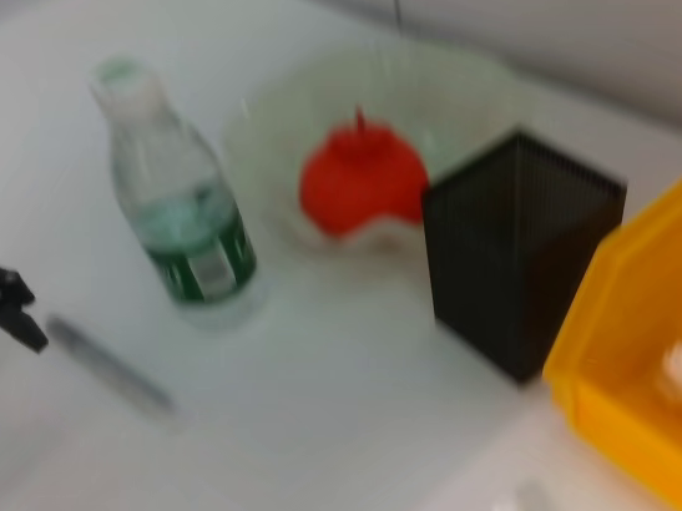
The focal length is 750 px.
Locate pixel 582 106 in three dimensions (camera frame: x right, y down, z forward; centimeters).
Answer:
(18.1, -11.2, 56.3)

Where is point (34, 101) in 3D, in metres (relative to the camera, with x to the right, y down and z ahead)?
(-0.271, -0.136, 0.685)

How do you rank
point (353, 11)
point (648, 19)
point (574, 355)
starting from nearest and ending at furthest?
point (574, 355), point (648, 19), point (353, 11)

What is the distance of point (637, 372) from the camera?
15.52 inches

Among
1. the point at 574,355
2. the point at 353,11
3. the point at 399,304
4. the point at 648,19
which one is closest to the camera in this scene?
the point at 574,355

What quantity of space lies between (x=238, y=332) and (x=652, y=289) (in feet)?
0.784

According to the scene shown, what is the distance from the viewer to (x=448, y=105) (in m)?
0.559

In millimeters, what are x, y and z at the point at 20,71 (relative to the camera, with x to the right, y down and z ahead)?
(-299, -172, 724)

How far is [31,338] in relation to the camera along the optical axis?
42.9 cm

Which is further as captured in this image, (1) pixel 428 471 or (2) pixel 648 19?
(2) pixel 648 19

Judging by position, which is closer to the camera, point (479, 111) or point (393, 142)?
point (393, 142)

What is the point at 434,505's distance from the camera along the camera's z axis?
1.215 ft

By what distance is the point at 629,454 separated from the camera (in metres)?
0.340

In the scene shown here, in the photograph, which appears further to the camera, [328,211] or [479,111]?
[479,111]

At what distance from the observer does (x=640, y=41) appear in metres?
0.548

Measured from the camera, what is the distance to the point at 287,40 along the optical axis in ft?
2.266

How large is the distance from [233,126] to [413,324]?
0.632 ft

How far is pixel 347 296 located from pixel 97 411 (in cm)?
16.0

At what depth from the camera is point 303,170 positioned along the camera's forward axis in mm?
486

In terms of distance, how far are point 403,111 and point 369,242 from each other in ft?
0.442

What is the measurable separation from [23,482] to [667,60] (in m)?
0.501

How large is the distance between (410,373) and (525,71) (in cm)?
33.5

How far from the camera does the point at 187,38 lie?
0.721m
